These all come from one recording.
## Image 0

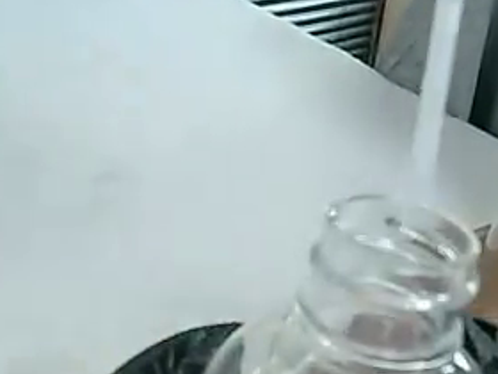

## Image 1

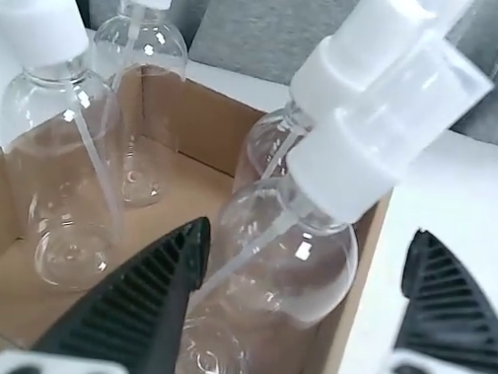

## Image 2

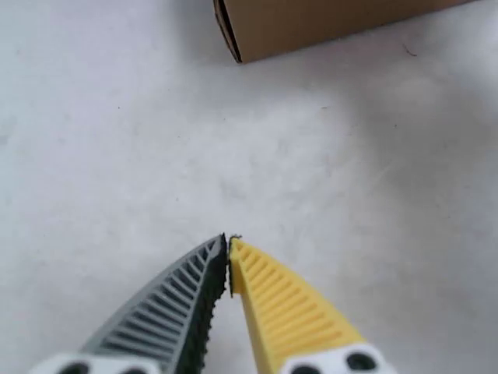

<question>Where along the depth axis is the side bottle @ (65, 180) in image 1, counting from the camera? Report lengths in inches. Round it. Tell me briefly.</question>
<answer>About 6 inches.</answer>
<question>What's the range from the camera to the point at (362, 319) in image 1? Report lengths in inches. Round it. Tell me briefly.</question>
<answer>It's roughly 9 inches from the lens.</answer>
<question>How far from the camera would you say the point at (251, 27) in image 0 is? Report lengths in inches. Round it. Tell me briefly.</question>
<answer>It's roughly 22 inches from the lens.</answer>
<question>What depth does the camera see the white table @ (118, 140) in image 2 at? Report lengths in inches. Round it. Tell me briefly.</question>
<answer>Looks like 8 inches.</answer>
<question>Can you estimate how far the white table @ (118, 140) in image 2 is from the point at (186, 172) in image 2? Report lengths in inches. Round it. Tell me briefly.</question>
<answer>2 inches or so.</answer>
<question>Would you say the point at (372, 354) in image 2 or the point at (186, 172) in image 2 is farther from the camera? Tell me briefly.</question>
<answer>The point at (186, 172) in image 2 is farther.</answer>
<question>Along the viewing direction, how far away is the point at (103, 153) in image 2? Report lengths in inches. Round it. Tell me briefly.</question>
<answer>The camera is 8 inches from the point at (103, 153) in image 2.</answer>
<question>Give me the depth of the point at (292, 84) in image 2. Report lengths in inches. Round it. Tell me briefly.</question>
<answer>The camera is 8 inches from the point at (292, 84) in image 2.</answer>
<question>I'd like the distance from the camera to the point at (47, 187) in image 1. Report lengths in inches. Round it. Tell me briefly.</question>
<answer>I'd estimate 6 inches.</answer>
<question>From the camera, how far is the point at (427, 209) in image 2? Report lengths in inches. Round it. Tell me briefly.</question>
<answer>6 inches from the camera.</answer>
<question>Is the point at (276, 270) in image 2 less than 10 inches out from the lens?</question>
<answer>yes</answer>
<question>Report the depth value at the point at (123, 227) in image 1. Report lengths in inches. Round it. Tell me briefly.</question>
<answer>9 inches.</answer>
